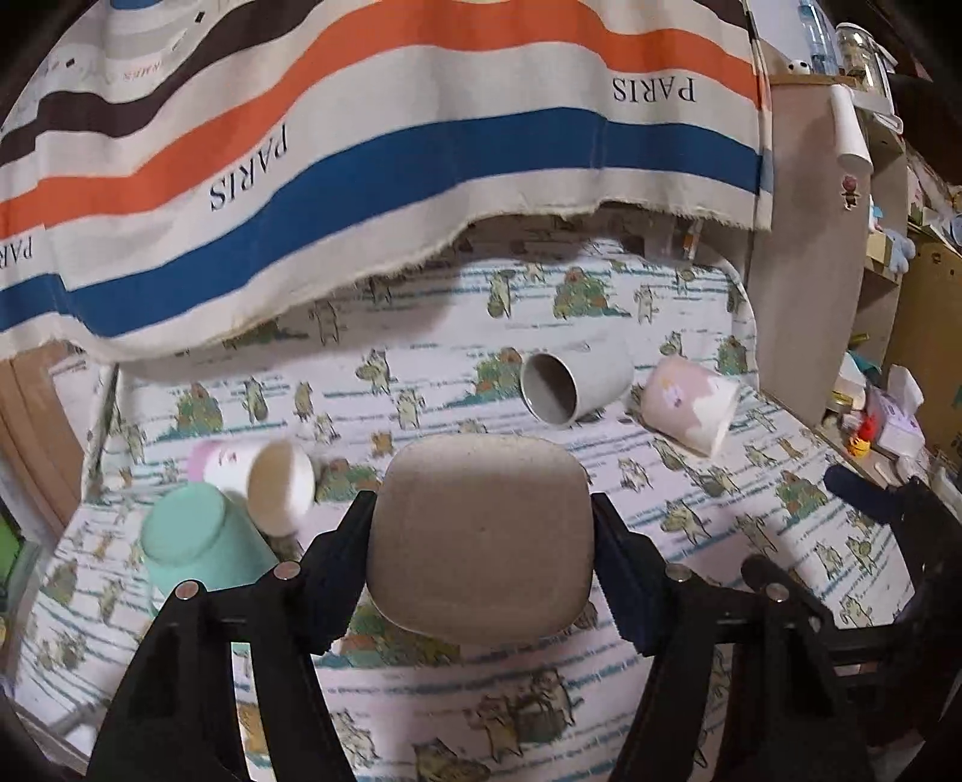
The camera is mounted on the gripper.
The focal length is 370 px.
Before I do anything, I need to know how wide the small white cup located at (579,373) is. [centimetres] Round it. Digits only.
7
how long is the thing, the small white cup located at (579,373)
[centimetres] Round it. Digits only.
13
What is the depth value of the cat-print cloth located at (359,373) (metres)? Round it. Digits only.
0.40
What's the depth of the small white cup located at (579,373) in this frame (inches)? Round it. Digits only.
14
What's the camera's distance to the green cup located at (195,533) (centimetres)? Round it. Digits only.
15
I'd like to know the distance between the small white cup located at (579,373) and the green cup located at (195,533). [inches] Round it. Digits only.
13
